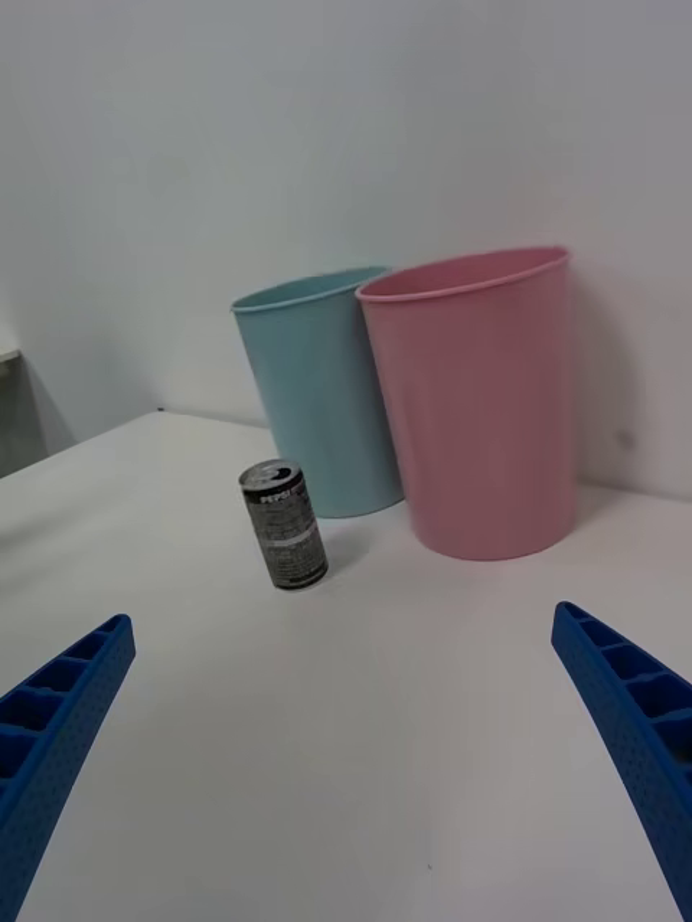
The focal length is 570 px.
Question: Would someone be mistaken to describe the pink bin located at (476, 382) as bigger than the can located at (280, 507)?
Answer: No.

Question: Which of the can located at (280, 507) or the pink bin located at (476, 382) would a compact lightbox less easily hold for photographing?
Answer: The pink bin.

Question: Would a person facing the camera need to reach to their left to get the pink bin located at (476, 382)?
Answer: Yes.

